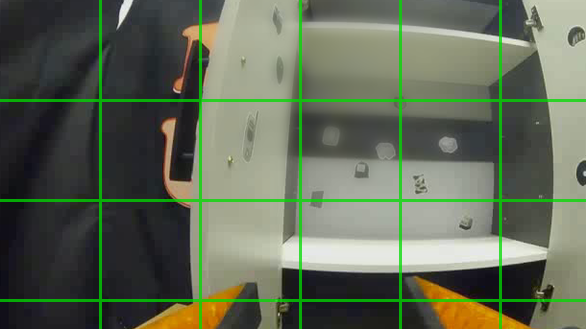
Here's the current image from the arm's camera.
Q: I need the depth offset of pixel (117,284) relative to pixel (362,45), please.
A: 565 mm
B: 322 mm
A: B
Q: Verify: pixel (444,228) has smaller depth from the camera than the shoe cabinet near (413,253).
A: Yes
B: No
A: B
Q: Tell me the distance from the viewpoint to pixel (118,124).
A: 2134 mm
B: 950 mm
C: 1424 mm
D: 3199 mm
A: B
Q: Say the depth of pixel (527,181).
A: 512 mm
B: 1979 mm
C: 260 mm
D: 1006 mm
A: A
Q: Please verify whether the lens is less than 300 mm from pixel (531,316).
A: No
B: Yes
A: A
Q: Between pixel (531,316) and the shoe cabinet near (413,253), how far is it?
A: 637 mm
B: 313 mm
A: B
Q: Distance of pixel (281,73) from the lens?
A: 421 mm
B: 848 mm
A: A
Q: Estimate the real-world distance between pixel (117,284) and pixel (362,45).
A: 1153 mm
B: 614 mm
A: A
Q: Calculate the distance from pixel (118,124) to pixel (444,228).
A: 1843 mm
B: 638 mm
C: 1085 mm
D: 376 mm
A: C
